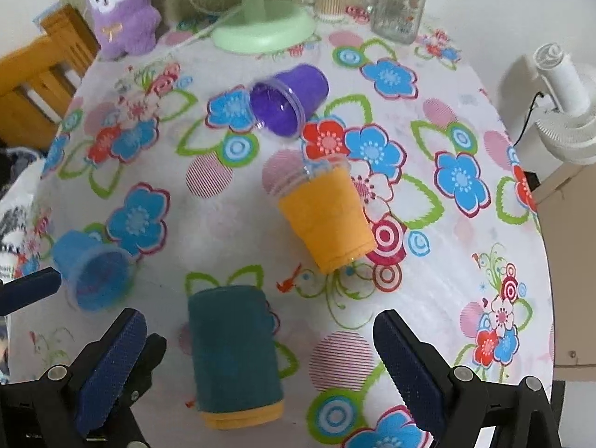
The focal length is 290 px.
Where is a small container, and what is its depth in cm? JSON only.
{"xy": [319, 200], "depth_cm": 21.7}
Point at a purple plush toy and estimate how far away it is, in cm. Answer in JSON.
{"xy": [124, 16], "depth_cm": 34.5}
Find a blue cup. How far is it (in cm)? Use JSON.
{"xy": [88, 275], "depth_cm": 23.8}
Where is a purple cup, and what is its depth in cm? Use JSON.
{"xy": [272, 96], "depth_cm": 30.5}
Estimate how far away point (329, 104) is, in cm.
32.1
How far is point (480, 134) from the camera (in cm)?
28.2
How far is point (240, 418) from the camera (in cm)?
17.4
